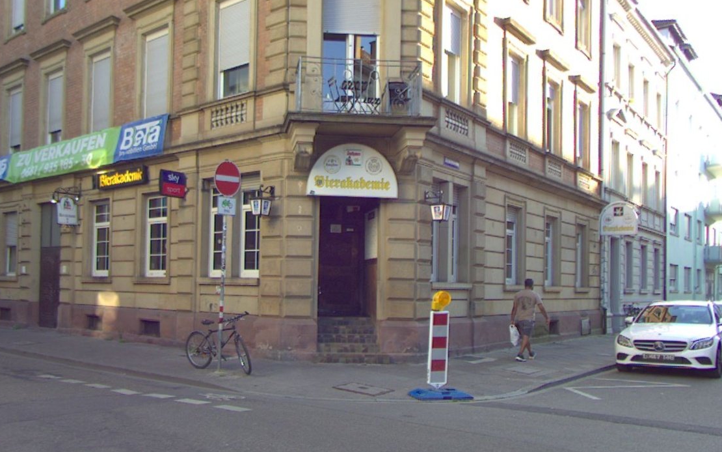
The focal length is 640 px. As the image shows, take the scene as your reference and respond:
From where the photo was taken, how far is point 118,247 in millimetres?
15791

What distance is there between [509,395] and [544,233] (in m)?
11.5

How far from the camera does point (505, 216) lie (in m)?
17.8

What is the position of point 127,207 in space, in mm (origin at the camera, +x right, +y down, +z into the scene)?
(-5878, -468, 15631)

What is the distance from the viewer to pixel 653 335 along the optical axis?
1351 cm

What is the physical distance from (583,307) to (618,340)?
9049 millimetres

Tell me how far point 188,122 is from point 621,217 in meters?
15.4

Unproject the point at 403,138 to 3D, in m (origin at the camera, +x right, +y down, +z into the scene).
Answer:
(0.76, -1.57, 12.31)

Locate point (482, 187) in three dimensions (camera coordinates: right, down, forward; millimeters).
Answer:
(2879, -875, 16092)

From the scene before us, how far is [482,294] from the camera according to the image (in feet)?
52.9

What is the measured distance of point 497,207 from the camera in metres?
17.0

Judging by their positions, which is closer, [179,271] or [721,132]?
[179,271]

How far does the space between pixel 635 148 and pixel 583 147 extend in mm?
7470

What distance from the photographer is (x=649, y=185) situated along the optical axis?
32.4 metres

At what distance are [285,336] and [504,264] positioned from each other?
26.5ft

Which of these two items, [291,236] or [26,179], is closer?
[291,236]

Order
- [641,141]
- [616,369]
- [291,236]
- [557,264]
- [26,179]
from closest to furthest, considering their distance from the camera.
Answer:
1. [291,236]
2. [616,369]
3. [26,179]
4. [557,264]
5. [641,141]

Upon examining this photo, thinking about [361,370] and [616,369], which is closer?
[361,370]

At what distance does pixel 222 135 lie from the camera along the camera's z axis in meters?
13.4

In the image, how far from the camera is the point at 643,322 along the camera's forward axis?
14.2 m

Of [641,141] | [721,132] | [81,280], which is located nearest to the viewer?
[81,280]

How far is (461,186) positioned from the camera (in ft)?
50.5

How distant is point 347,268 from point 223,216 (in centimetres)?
303
